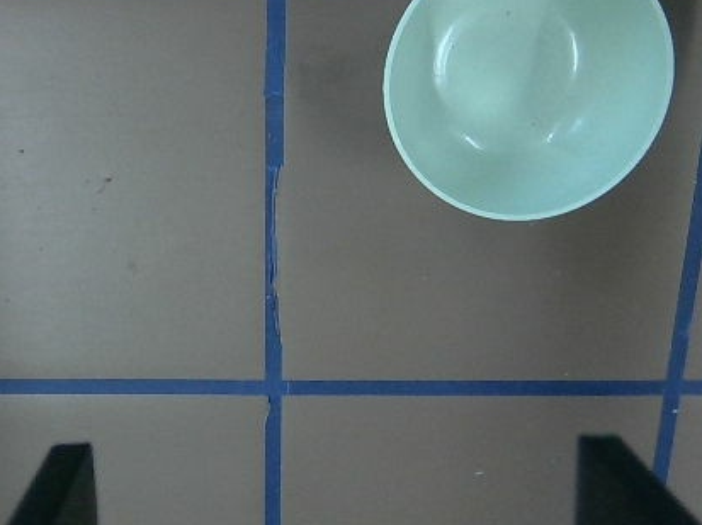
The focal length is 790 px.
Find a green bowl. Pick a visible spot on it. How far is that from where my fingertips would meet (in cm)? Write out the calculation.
Where the fingertips would meet: pixel (330, 458), depth ≈ 16.0 cm
Green bowl: pixel (527, 87), depth ≈ 41.8 cm
Ahead = object depth - fingertip depth = 41.8 - 16.0 = 25.8 cm
Right of the fingertips ≈ 12.4 cm
Down from the fingertips ≈ -10.4 cm
Straight-line distance = √(ahead² + right² + down²) = √(25.8² + 12.4² + (-10.4)²) = 30.5 cm
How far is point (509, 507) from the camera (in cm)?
49.5
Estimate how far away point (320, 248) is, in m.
0.451
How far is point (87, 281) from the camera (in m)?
0.458
